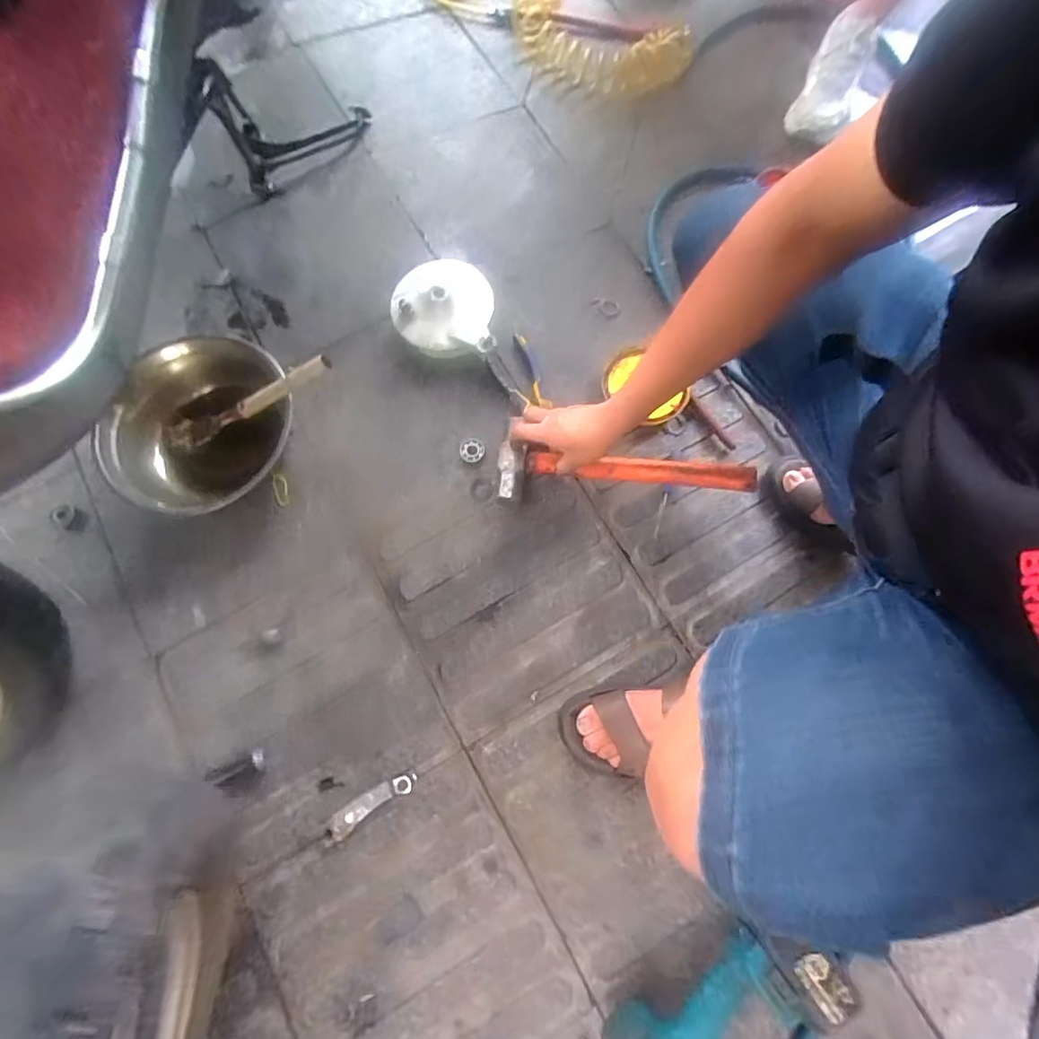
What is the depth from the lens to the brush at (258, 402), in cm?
66.6
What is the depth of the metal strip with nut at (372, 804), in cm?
60.5
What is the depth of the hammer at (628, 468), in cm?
65.0
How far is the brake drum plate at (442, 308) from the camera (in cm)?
73.9
